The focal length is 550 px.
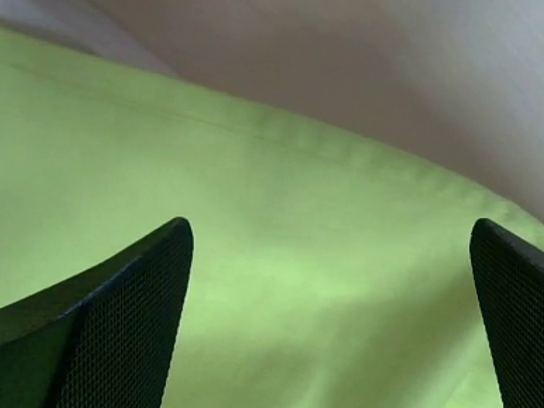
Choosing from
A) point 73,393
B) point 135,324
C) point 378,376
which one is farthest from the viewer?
point 378,376

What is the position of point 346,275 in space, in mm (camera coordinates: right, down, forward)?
(29, 27, 214)

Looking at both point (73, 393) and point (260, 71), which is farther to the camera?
point (260, 71)

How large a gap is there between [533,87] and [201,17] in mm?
147

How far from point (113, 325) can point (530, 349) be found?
0.080 m

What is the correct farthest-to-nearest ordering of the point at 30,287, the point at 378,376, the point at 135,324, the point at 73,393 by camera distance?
the point at 30,287 → the point at 378,376 → the point at 135,324 → the point at 73,393

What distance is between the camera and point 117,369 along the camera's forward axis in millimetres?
107

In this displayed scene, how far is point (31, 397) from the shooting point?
0.079m

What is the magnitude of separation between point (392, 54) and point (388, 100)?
0.065 ft

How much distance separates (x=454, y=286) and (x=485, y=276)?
6.6 centimetres

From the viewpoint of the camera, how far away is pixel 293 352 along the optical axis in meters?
0.226

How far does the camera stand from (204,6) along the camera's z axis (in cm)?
21.1

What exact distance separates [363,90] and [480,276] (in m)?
0.112

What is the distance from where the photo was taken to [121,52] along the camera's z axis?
8.00 inches

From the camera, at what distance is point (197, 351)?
23.7 centimetres

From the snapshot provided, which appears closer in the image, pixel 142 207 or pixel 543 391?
pixel 543 391

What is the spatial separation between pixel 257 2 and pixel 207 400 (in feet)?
0.533

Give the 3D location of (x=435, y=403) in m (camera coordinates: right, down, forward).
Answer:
(0.061, 0.074, 0.204)

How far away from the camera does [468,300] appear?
19.7cm

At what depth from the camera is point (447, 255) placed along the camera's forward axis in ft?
0.658

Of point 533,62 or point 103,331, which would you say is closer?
point 103,331

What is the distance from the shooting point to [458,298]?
0.199 meters

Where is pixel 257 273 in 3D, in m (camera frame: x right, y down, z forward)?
(-0.005, 0.027, 0.222)
